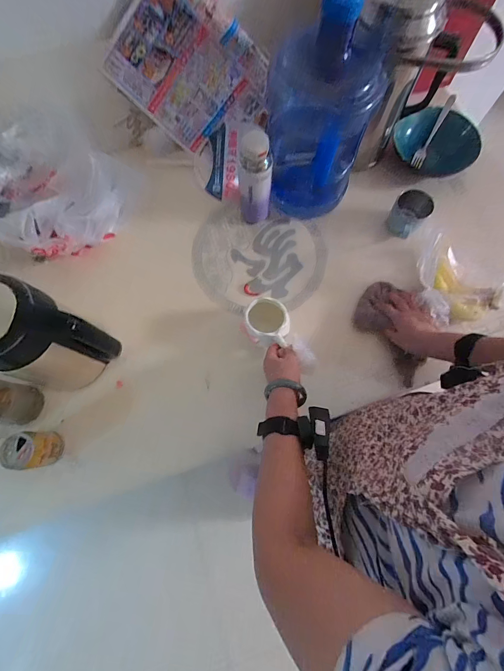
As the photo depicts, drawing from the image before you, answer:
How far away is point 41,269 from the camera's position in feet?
2.318

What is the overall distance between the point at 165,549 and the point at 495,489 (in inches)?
55.77

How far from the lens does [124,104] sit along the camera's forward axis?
74.0 cm

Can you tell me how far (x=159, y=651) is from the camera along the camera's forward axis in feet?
3.884

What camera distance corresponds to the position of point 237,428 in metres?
0.633

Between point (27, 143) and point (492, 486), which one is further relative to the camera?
point (27, 143)

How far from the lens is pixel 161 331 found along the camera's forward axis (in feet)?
2.284

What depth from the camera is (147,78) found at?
2.341 feet

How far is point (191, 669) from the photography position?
1166 mm

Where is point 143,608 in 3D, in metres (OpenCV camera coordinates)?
(-0.417, 1.055, 1.232)

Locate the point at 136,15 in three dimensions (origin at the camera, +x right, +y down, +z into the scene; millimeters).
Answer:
(-229, -636, 633)

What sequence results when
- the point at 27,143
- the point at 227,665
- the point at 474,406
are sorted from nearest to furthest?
the point at 474,406 → the point at 27,143 → the point at 227,665

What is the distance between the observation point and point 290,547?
13.02 inches

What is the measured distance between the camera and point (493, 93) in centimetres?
118.9

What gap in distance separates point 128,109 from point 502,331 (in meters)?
0.979

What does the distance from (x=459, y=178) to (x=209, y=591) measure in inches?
63.64

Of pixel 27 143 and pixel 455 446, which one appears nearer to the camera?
pixel 455 446

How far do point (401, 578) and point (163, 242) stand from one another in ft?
2.282

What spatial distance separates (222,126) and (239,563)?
4.984 feet

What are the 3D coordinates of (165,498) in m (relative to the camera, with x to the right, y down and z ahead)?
(-0.353, 0.665, 1.305)

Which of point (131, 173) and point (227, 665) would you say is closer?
point (131, 173)

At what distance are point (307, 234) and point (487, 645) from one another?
2.331 feet

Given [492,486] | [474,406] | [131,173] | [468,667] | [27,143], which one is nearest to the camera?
[468,667]
